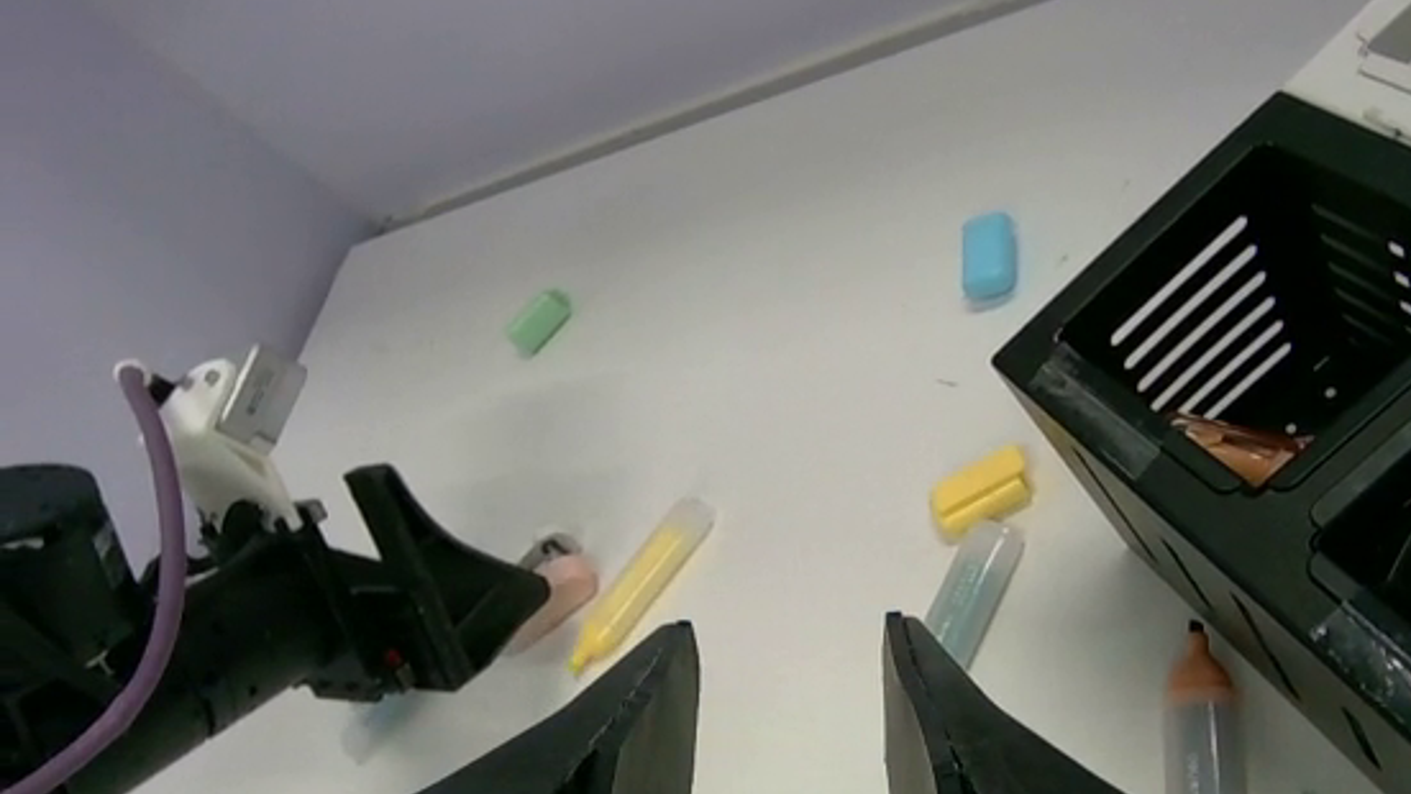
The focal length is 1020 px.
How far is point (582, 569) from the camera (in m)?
0.516
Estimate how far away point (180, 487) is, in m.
0.386
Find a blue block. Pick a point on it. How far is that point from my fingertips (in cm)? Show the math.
Where the fingertips would meet: pixel (789, 641), depth ≈ 14.9 cm
Blue block: pixel (987, 234), depth ≈ 46.3 cm
Forward = object depth - fingertip depth = 46.3 - 14.9 = 31.4 cm
Right of the fingertips ≈ 8.0 cm
Down from the fingertips ≈ -14.6 cm
Straight-line distance = √(forward² + right² + down²) = √(31.4² + 8.0² + (-14.6)²) = 35.5 cm
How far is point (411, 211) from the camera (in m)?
0.915
